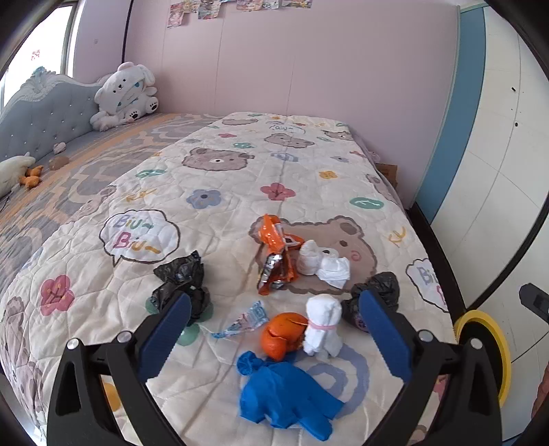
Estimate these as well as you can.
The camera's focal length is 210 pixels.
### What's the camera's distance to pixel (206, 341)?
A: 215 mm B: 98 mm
A

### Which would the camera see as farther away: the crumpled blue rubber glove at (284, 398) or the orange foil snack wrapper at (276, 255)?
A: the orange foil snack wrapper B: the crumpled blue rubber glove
A

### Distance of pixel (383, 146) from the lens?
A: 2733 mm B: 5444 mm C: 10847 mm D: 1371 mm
D

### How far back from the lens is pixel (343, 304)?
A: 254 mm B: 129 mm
A

